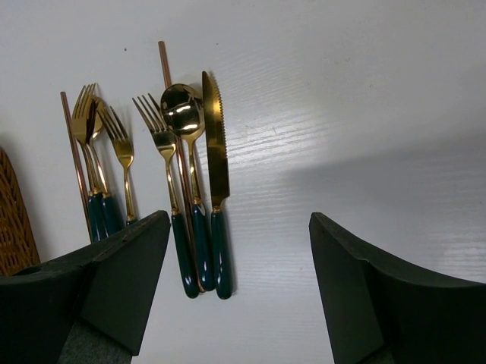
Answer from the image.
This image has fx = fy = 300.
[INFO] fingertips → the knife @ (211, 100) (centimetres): 12.9
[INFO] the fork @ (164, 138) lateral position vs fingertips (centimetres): 7.1 left
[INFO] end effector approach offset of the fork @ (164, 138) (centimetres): 11.7
